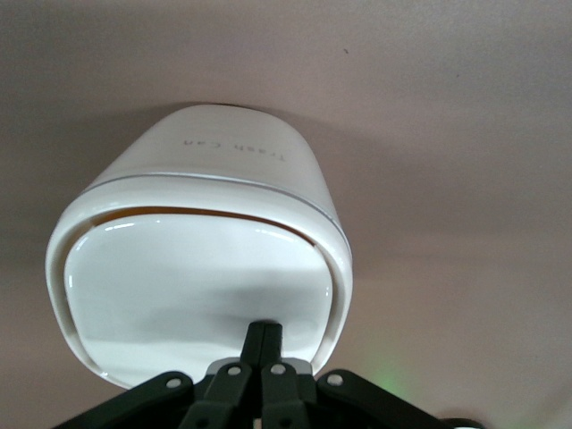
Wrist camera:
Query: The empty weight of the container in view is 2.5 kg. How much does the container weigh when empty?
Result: The container weighs 2.5 kg when empty.
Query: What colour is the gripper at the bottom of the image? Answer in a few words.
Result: Mostly black
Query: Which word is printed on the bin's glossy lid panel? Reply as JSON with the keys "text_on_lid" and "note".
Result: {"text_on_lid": null, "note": "The lid panel has no printing on it; the lettering is on the side of the body."}
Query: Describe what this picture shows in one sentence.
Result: A white bin with a glossy lid sits on a plain surface, with a black gripper reaching in from the bottom edge of the picture.
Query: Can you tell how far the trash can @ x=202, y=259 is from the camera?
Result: Along the camera's viewing axis, the trash can @ x=202, y=259 is 13.3 cm out.
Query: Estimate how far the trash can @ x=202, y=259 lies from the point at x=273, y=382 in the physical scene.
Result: Going straight from the point at x=273, y=382 to the trash can @ x=202, y=259 covers 5.4 cm.
